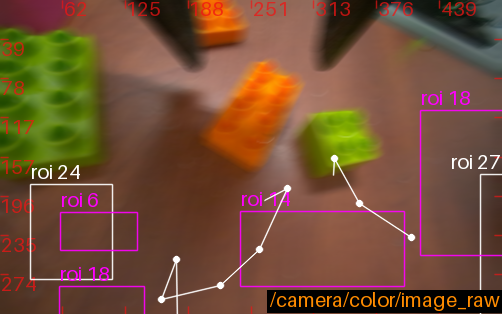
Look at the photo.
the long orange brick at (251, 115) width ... 31 millimetres
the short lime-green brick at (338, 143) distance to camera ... 95 millimetres
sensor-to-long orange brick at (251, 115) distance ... 99 millimetres
